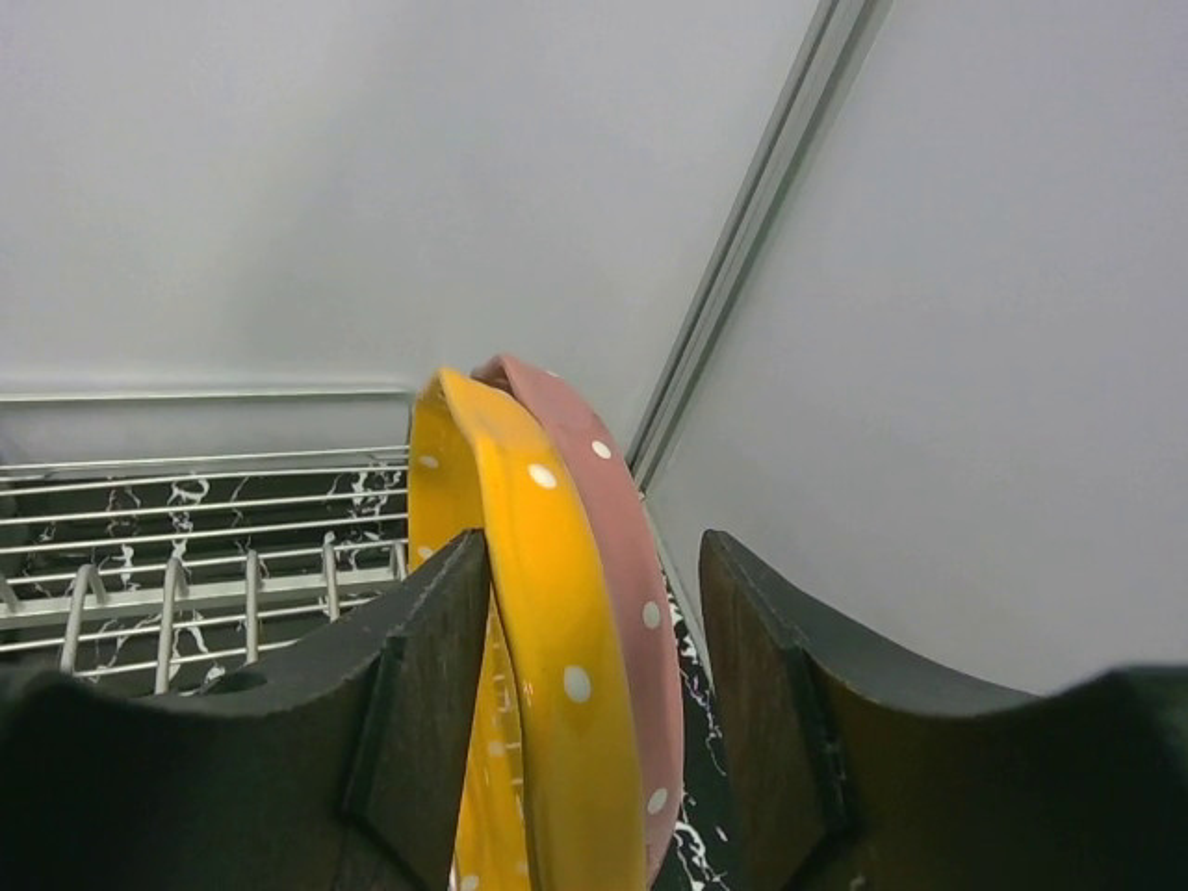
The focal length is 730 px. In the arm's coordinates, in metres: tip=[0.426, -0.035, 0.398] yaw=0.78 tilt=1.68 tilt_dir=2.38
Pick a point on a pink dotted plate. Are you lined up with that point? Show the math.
Pink dotted plate: pixel (583, 444)
Spot straight below the gripper: (592, 548)
Offset right in the picture ≈ 0.002 m
Offset up in the picture ≈ 0.050 m
Picture right, in the arm's axes = (cos(yaw), sin(yaw)) = (cos(0.78), sin(0.78)) = (0.711, 0.703)
Picture up, in the arm's axes = (-sin(yaw), cos(yaw)) = (-0.703, 0.711)
Move = offset right × picture right + offset up × picture up = 0.002 × (0.711, 0.703) + 0.050 × (-0.703, 0.711) = (-0.034, 0.037) m
Goal = tip + move = (0.426, -0.035) + (-0.034, 0.037) = (0.392, 0.002) m
Length of the move = √((-0.034)² + 0.037²) = 0.050 m
Lined up (within 0.02 m)? 0.050 ≥ 0.02, so no
